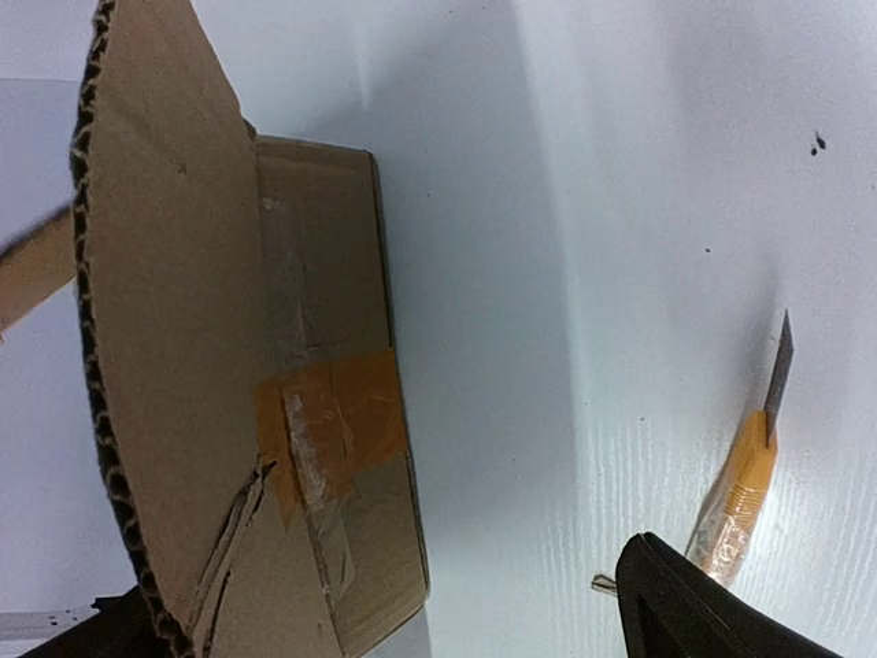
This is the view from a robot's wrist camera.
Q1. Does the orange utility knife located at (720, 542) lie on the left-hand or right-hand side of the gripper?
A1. right

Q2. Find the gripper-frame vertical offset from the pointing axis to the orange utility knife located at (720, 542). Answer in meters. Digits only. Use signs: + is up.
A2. -0.027

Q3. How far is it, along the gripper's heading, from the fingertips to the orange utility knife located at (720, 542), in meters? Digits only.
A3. 0.016

